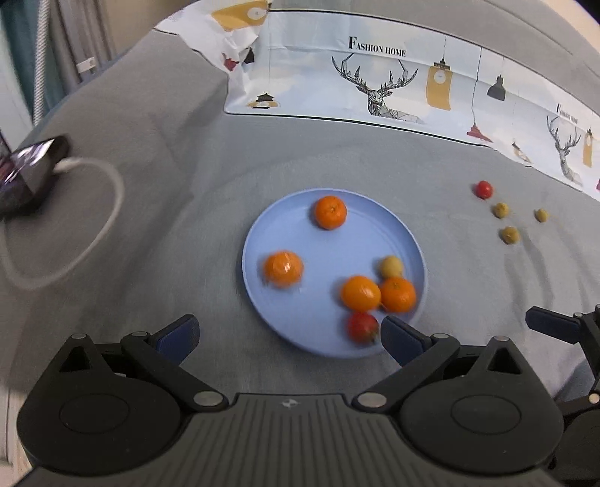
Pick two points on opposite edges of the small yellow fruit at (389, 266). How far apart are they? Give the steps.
True size ≈ 2.8 cm
Edges: (378, 269), (403, 264)
Size in the image = sqrt((403 - 378)^2 + (269 - 264)^2) = 25 px
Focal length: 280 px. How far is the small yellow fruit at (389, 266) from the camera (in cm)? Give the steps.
Distance = focal length * true size / size in the image = 280 * 2.8 / 25 = 31.4 cm
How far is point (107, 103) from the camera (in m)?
0.207
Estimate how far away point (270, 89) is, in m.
0.510
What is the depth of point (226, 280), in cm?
28.5
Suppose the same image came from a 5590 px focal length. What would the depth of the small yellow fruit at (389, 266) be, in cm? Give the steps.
Distance = focal length * true size / size in the image = 5590 * 2.8 / 25 = 626.1 cm
